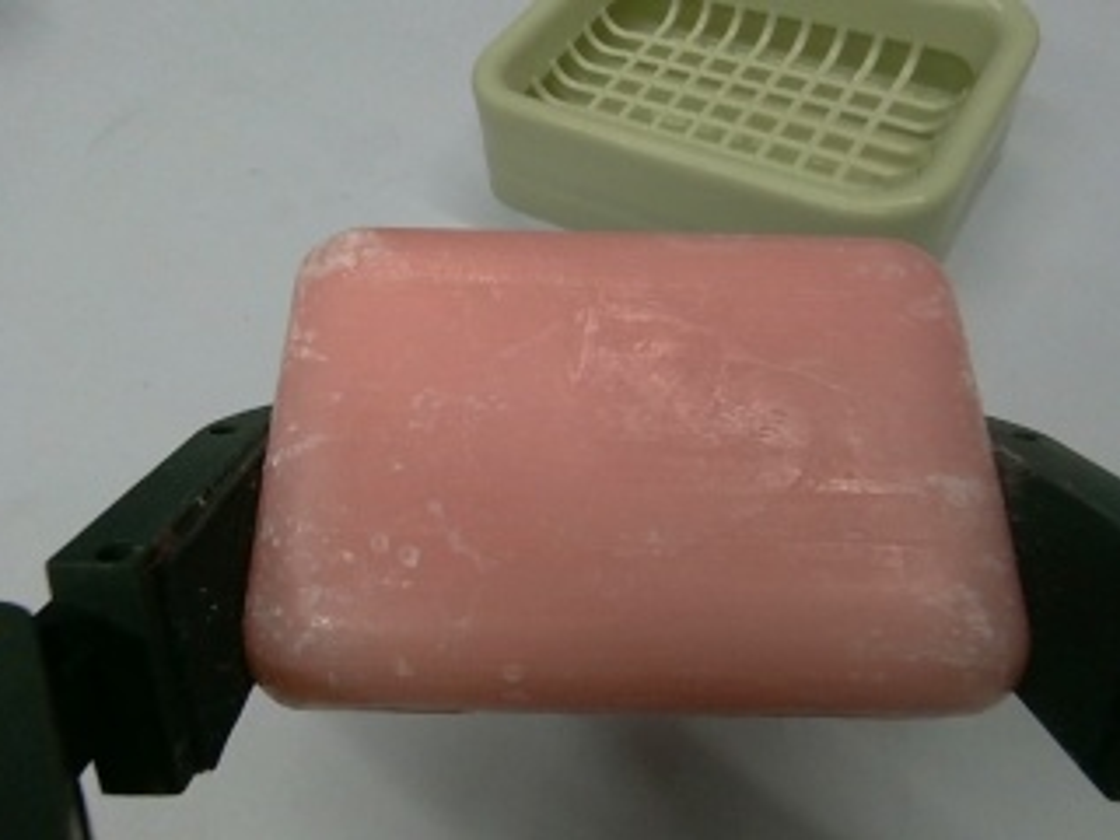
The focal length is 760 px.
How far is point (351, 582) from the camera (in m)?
0.070
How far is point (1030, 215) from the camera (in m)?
0.182
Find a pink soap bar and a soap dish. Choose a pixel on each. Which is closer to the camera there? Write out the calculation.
Pink soap bar: pixel (635, 498), depth: about 7.3 cm
Soap dish: pixel (687, 113), depth: about 19.6 cm
Comparison: 7.3 < 19.6
Answer: pink soap bar
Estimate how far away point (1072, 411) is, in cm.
15.5
